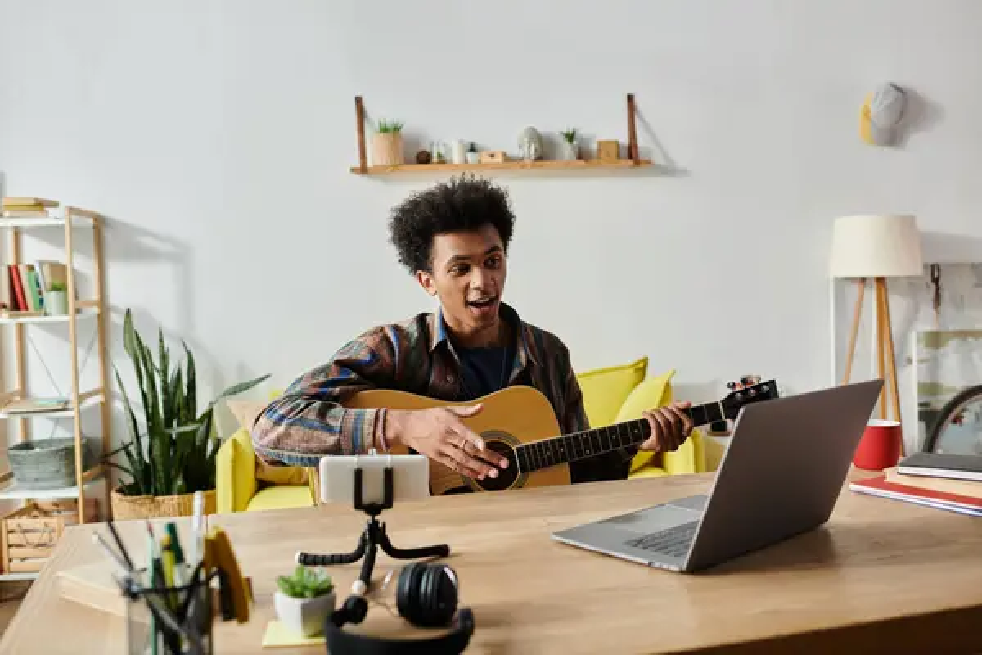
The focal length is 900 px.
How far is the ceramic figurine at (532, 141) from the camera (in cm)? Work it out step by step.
Edge pixels: (531, 126), (531, 161)
Actual size across the line of sight ≈ 14.4 cm
Apparent size = 161 - 126 = 35 px
Depth = focal length × actual size / apparent size = 900 × 14.4 / 35 = 370.3 cm
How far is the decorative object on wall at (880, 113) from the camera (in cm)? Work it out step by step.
Edge pixels: (892, 82), (871, 145)
Actual size across the line of sight ≈ 28.8 cm
Apparent size = √((892 - 871)² + (145 - 82)²) = 66 px
Depth = focal length × actual size / apparent size = 900 × 28.8 / 66 = 392.7 cm
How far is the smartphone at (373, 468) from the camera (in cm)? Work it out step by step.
Edge pixels: (319, 481), (429, 477)
Actual size across the line of sight ≈ 13.0 cm
Apparent size = √((429 - 319)² + (481 - 477)²) = 110 px
Depth = focal length × actual size / apparent size = 900 × 13.0 / 110 = 106.4 cm
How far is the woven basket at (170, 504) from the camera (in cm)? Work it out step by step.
Edge pixels: (111, 505), (216, 503)
Actual size across the line of sight ≈ 38.1 cm
Apparent size = √((216 - 111)² + (505 - 503)²) = 105 px
Depth = focal length × actual size / apparent size = 900 × 38.1 / 105 = 326.6 cm
